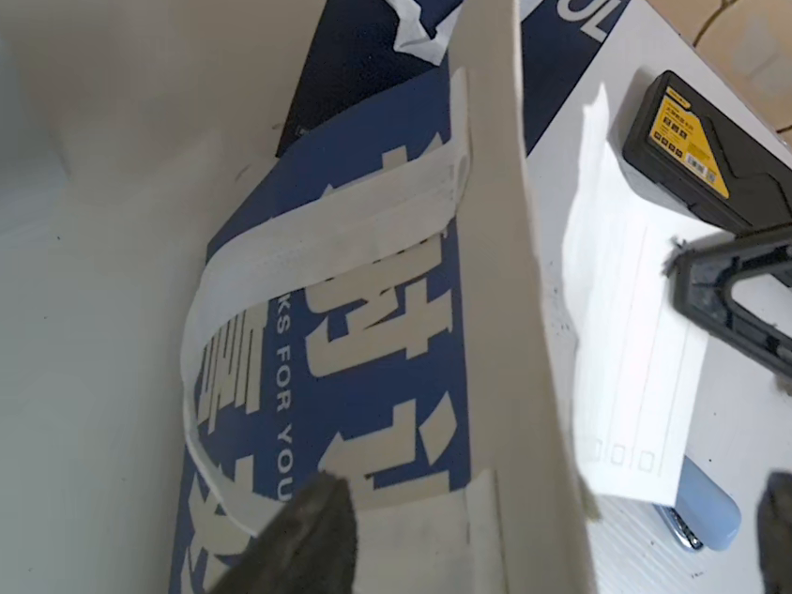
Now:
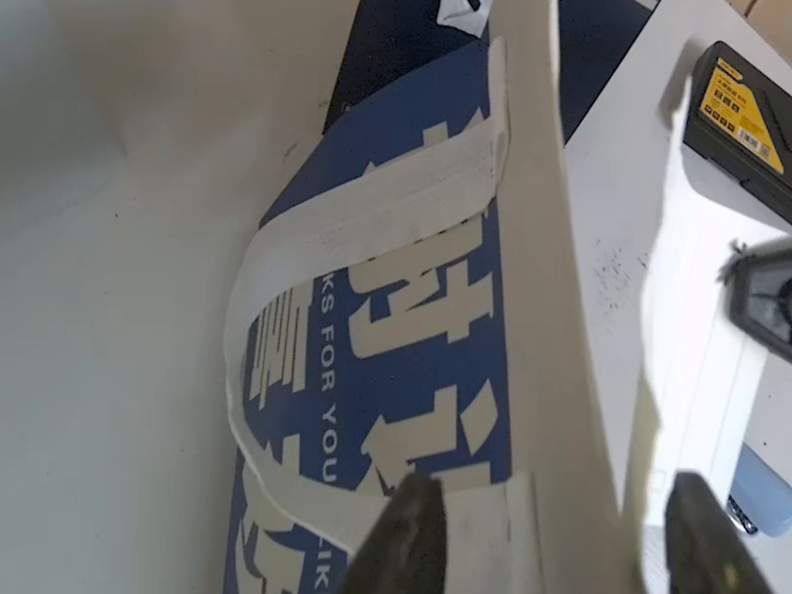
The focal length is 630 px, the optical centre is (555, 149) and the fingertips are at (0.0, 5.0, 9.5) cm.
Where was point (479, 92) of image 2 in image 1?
[439, 118]
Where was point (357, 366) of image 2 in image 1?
[314, 385]
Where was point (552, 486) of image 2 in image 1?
[513, 488]
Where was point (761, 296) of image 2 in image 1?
[700, 285]
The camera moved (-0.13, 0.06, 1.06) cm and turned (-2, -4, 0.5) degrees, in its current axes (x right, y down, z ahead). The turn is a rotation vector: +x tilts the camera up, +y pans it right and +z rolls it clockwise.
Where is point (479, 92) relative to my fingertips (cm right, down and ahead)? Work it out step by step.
Same point in image 1: (439, 118)
Lens distortion: small
Without the rotation = (439, 118) rotated by (2, 4, -0.5) degrees = (483, 97)
Shift in y = 97 − 92 = 5 px, too small to triangulate
Estimated depth ≈ 20.1 cm
Right of the camera = (x − centre x) × depth ÷ focal length = (479 − 555) × 20.1 ÷ 630 = -2.4 cm
Down from the camera = (y − centre y) × depth ÷ focal length = (92 − 149) × 20.1 ÷ 630 = -1.8 cm
From the fingertips = (right, down, depth) − fingertips = (-2.4, -1.8, 20.1) − (0.0, 5.0, 9.5) = (-2.4, -6.8, 10.6) cm
Between the fingers? no
